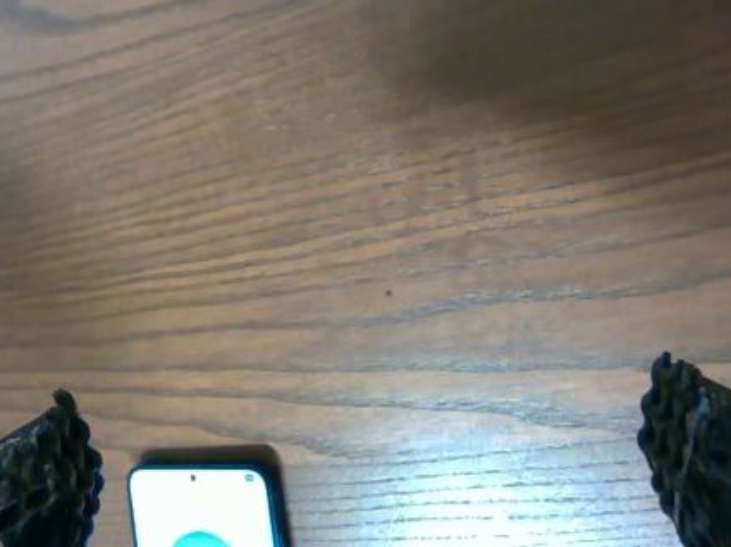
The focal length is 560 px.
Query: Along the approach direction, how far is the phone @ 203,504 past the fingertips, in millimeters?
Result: About 98 mm, forward only.
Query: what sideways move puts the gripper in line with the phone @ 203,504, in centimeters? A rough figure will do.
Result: For the phone @ 203,504: 6 cm to the left.
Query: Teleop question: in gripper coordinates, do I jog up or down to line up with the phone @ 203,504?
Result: To aim directly at the phone @ 203,504, the end effector must shift, in its own frame, down.
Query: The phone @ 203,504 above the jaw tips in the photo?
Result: No.
